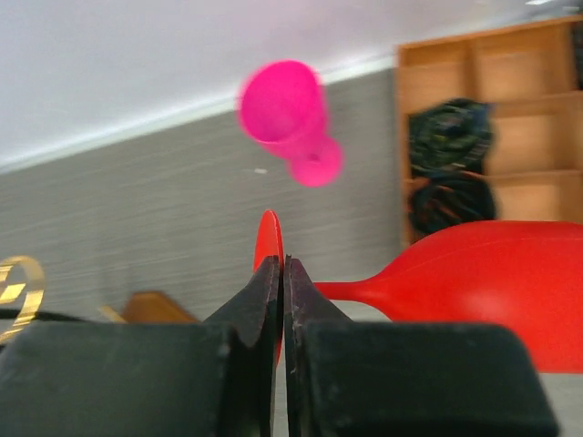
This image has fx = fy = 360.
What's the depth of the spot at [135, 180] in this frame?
57 cm.
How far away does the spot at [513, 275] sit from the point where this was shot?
16 cm.
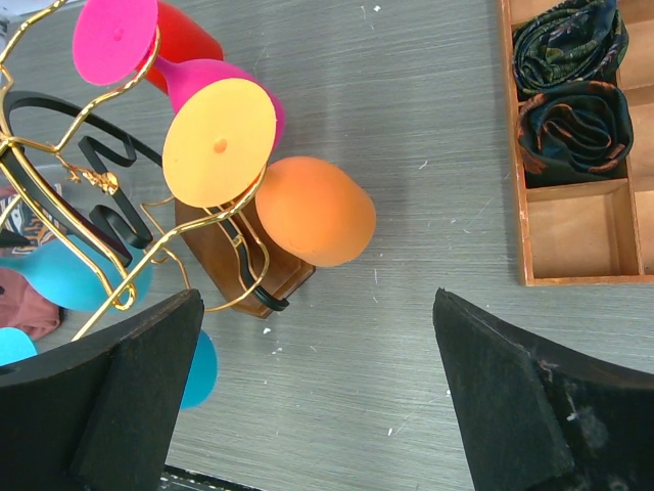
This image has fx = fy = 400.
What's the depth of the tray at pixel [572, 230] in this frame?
39 cm.
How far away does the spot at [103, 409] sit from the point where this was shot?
8 cm.
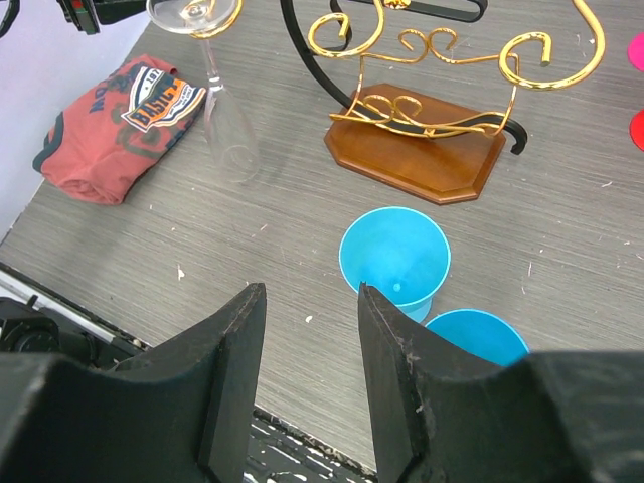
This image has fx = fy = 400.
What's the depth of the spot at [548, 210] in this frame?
45 cm.
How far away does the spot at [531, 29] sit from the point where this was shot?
54 cm.
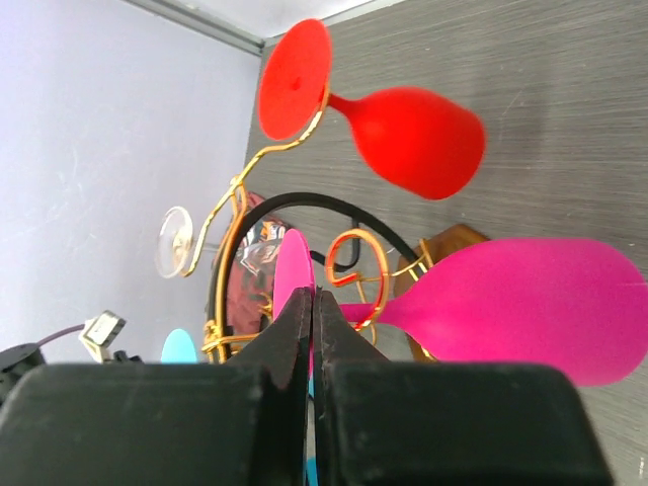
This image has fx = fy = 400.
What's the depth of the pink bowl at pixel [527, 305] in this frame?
18 cm.
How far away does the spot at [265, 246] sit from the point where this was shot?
71 cm.
